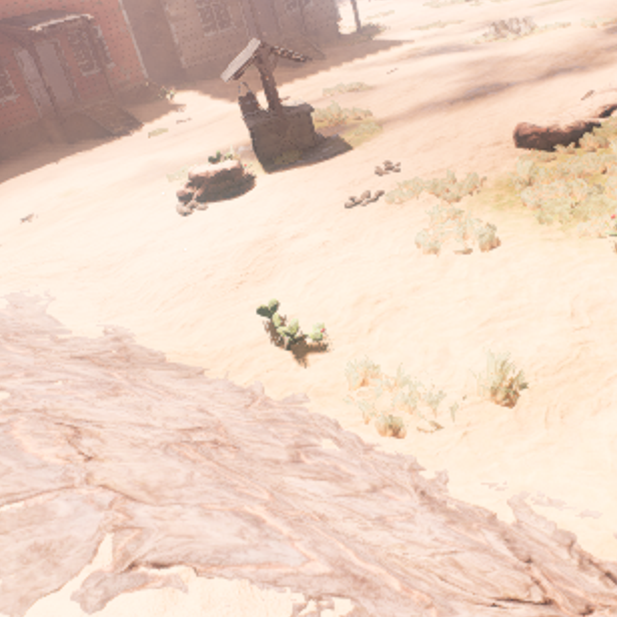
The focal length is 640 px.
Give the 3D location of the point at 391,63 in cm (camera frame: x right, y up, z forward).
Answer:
(280, 825, 2067)

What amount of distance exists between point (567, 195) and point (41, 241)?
954 centimetres

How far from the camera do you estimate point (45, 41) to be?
21660mm

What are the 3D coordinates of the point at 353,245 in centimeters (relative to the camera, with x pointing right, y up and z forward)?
(63, 89, 862)

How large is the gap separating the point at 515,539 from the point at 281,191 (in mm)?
8790

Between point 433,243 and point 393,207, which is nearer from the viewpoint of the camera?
point 433,243

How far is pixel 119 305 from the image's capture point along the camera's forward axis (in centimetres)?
876

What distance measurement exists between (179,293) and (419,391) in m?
4.19

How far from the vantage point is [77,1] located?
22387 millimetres

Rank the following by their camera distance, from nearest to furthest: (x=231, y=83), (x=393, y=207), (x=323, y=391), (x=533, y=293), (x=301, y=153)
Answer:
(x=323, y=391)
(x=533, y=293)
(x=393, y=207)
(x=301, y=153)
(x=231, y=83)

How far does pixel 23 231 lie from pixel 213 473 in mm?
12294

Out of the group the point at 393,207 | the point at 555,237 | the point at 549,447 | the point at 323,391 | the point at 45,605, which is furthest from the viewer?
the point at 393,207

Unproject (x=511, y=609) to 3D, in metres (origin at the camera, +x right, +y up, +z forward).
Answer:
(0.68, -0.99, 2.21)

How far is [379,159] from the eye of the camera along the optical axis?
11.8 metres

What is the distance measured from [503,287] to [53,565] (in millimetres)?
5783

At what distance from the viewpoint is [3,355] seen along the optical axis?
15.6 feet

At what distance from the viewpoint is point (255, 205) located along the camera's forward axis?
11173mm

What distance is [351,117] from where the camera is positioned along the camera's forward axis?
15.2m

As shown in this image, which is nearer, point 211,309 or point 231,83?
point 211,309

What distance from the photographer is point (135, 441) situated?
2980 mm

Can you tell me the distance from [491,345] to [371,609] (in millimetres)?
4428

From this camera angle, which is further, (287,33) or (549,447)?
(287,33)

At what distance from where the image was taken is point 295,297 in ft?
25.3
